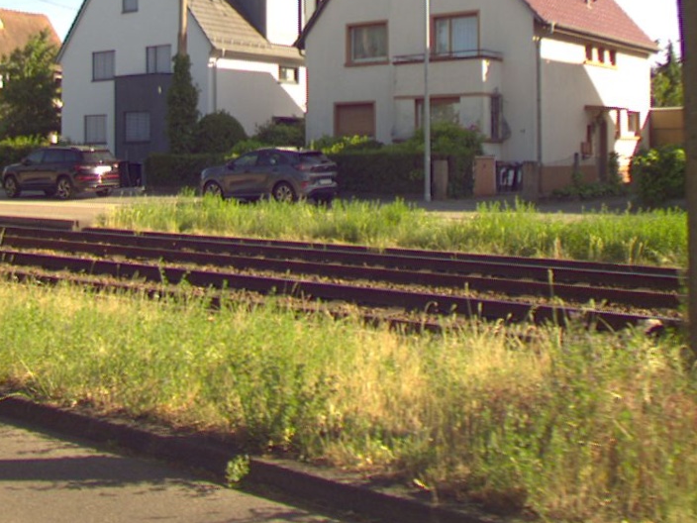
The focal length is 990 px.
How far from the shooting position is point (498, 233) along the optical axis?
1438 centimetres

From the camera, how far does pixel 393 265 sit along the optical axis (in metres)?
11.8

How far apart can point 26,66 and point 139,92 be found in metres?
11.7

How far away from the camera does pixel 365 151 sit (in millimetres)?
28326

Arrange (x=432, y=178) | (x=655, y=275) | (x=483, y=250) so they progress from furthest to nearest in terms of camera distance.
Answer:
(x=432, y=178) → (x=483, y=250) → (x=655, y=275)

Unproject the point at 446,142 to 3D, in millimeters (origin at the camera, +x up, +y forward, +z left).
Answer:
(3260, 27997, -2683)

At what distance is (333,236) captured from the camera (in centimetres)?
1556

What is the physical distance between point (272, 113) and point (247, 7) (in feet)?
15.5

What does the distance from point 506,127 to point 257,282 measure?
2268 centimetres

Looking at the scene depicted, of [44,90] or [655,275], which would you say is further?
[44,90]

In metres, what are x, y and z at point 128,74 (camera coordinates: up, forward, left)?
(7.52, 40.04, 9.20)

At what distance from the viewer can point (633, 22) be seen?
1569 inches

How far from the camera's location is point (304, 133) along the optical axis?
38635 millimetres

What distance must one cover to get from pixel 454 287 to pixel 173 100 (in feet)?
81.4

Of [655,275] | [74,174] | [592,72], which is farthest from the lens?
[592,72]

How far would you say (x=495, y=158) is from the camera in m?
29.8

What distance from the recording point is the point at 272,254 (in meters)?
14.5

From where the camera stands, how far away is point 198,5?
4007 centimetres

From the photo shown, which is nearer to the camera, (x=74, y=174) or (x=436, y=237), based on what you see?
(x=436, y=237)

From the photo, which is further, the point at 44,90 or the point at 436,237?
the point at 44,90

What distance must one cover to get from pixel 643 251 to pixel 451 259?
232 centimetres

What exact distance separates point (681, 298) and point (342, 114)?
2708 centimetres

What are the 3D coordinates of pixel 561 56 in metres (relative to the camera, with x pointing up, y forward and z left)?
(6.66, 33.57, -7.07)
